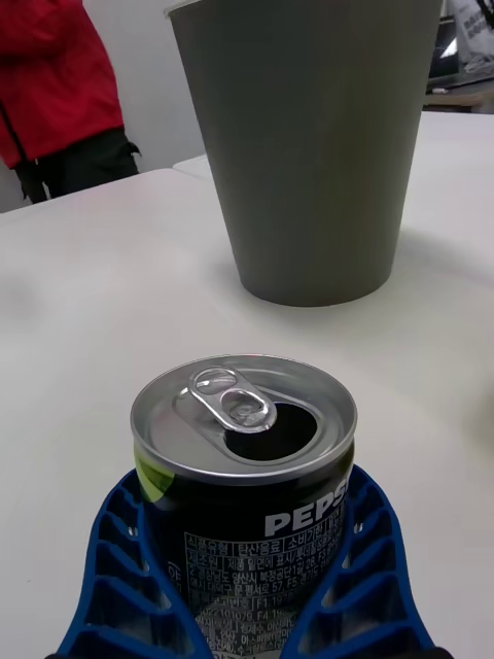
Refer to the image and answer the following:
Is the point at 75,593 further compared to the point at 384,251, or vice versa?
the point at 384,251

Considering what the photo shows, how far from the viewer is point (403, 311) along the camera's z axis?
1.125ft

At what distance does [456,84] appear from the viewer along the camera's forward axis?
5.422 ft

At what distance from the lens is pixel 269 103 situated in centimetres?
26.0

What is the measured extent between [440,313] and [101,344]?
0.955 ft

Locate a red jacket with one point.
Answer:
[56, 73]

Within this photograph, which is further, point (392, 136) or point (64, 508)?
point (392, 136)

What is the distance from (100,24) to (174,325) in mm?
1160

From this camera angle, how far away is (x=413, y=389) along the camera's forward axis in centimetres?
27.0

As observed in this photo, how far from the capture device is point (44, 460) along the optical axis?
0.25 m

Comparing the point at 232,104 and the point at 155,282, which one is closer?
the point at 232,104

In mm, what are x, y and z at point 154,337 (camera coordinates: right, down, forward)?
(-78, 4, 359)

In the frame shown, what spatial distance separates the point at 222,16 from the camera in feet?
0.78

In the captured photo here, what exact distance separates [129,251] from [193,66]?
28.9cm

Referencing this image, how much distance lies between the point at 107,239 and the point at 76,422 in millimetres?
364

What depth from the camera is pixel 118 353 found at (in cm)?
34.3

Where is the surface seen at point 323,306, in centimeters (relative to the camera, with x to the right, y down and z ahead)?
(7.3, -2.4, 36.5)

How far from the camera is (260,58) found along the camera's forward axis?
24.3 cm
